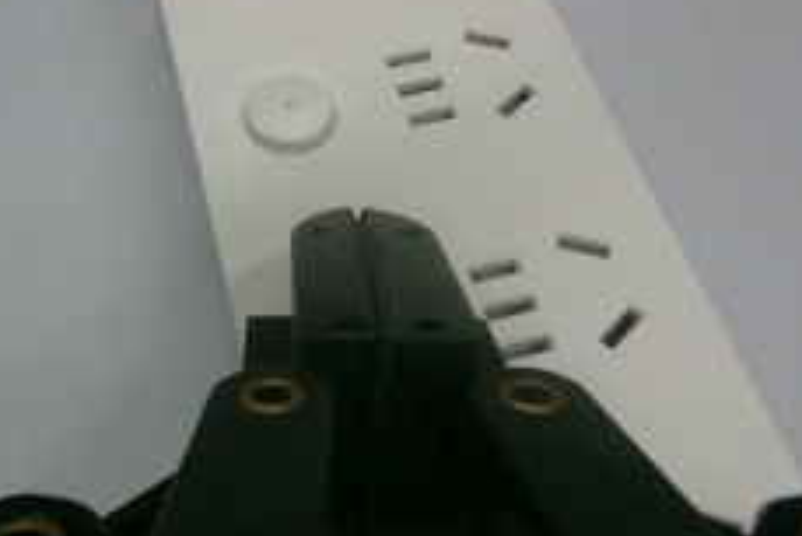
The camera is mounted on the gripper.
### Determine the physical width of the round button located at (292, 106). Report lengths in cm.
1.4 cm.

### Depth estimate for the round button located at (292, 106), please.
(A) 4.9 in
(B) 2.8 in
A

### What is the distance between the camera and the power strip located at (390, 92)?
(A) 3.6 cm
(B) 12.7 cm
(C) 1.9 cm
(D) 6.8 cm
B

